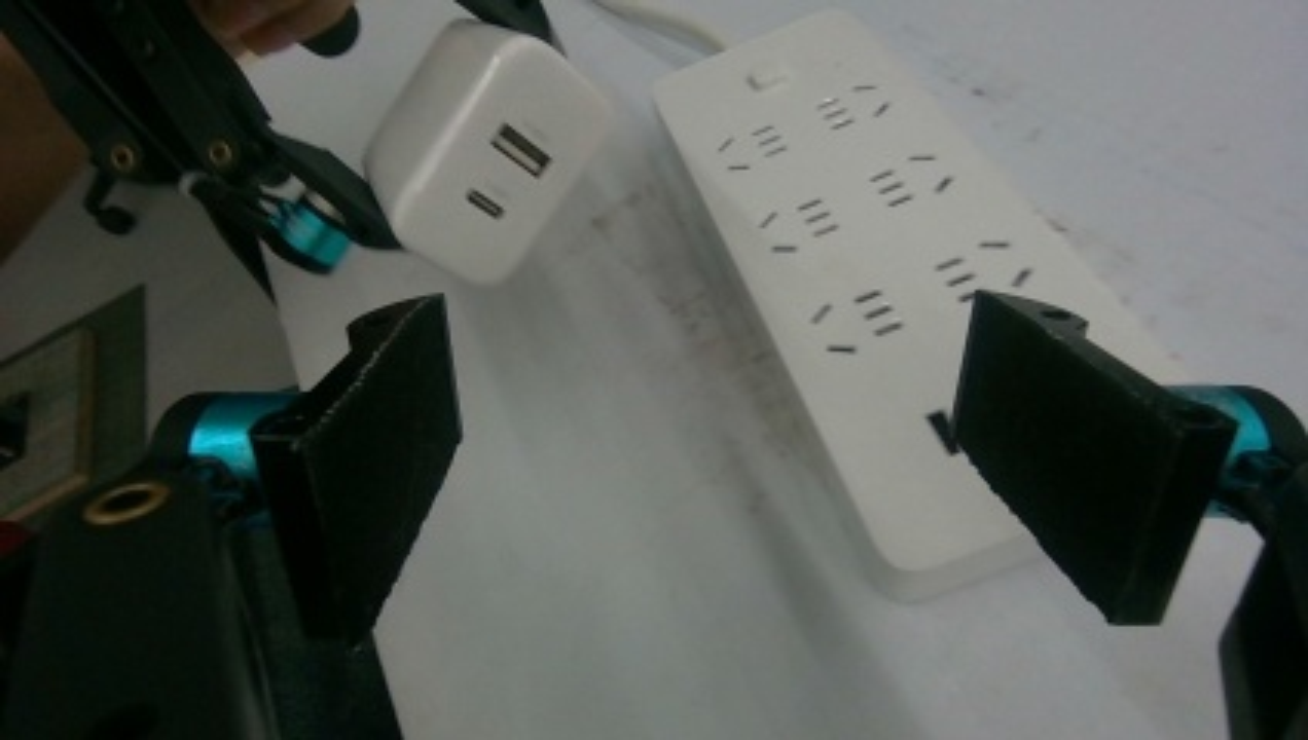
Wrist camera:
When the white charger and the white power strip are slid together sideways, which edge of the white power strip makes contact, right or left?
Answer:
Left.
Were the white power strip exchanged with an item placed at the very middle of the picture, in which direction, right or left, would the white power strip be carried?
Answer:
Left.
